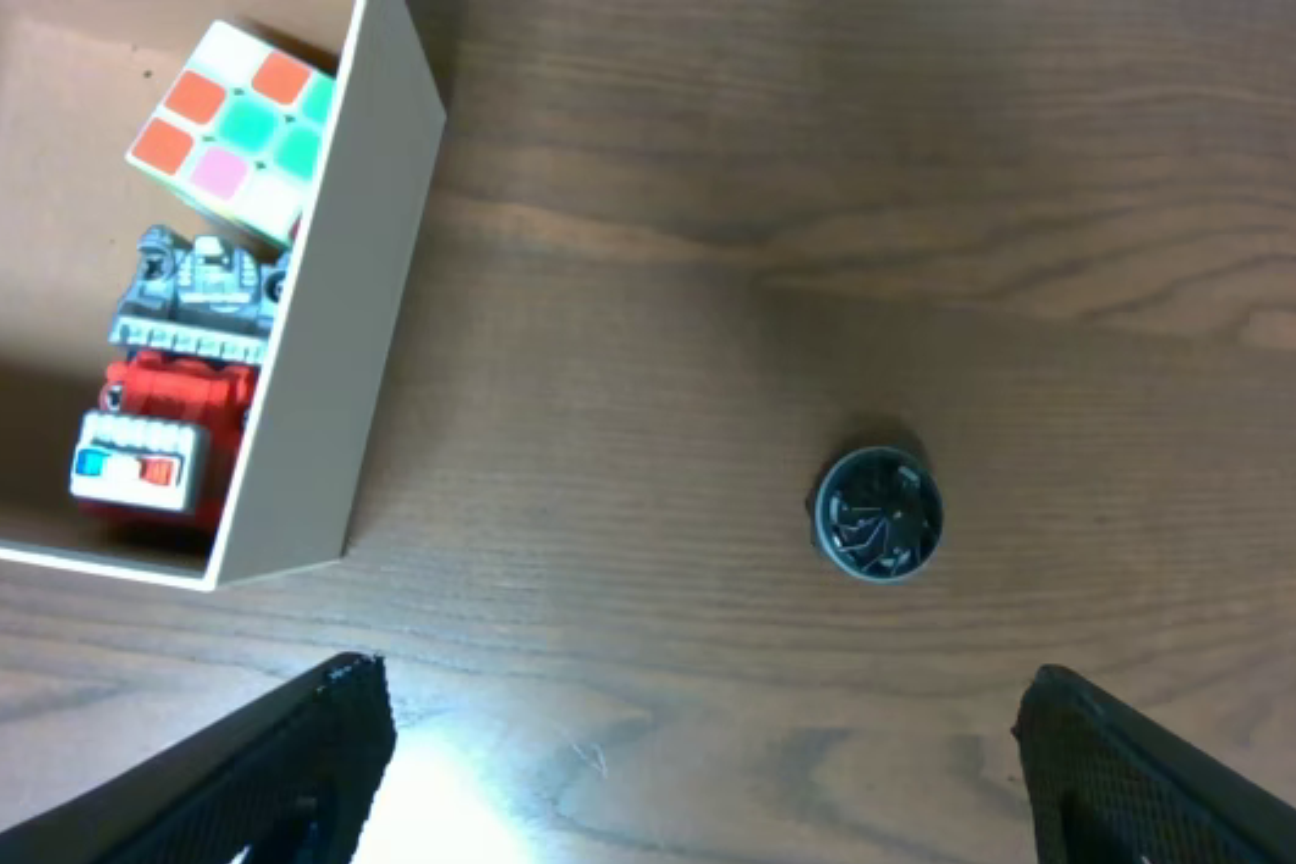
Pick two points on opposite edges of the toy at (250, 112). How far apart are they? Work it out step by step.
Real size ~ 5.8 cm
Endpoints: (203, 209), (281, 52)
Size in pixels = sqrt((281 - 203)**2 + (209 - 52)**2) = 175 px
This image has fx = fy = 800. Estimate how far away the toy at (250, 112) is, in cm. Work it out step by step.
Depth = focal length * real size / size in pixels = 800 * 5.8 / 175 = 26.5 cm
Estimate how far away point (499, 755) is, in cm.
30.1
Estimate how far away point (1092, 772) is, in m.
0.077
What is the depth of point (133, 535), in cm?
23.8
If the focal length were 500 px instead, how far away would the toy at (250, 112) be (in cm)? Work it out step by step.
Depth = focal length * real size / size in pixels = 500 * 5.8 / 175 = 16.6 cm
